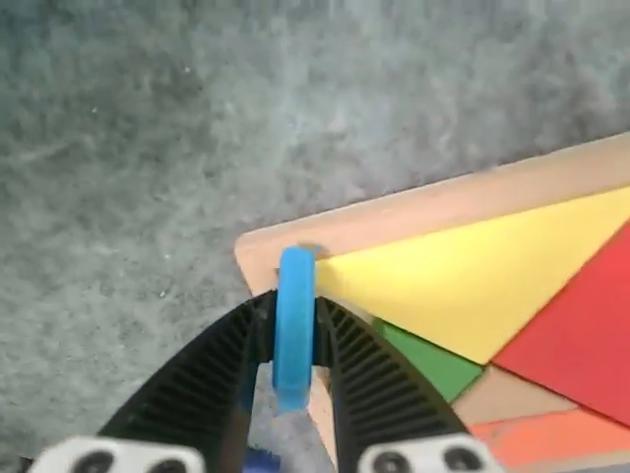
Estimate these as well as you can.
<question>Of the spot at (86, 350) and the tabletop at (149, 149), which lies nearer to the camera? Reply in plain English.</question>
<answer>The tabletop at (149, 149), by the look of it.</answer>
<question>How far does the camera sit from the wooden tray at (412, 211)? In inches, please. Reply in plain English.</question>
<answer>4.6 in or so.</answer>
<question>From this vantage point, how far off is the spot at (535, 104)? In inches, please. Reply in plain English.</question>
<answer>Approximately 4.5 in.</answer>
<question>how far is the wooden tray at (412, 211) from the tabletop at (149, 149) in real life
In inches, please. Reply in plain English.</question>
<answer>Straight line: 2.9 in.</answer>
<question>Say the depth of the spot at (568, 26). In inches, please. Reply in plain English.</question>
<answer>4.1 in, roughly.</answer>
<question>Between the spot at (86, 350) and the spot at (467, 109), how far is it? In inches, please. Reply in plain English.</question>
<answer>approx 5.8 in</answer>
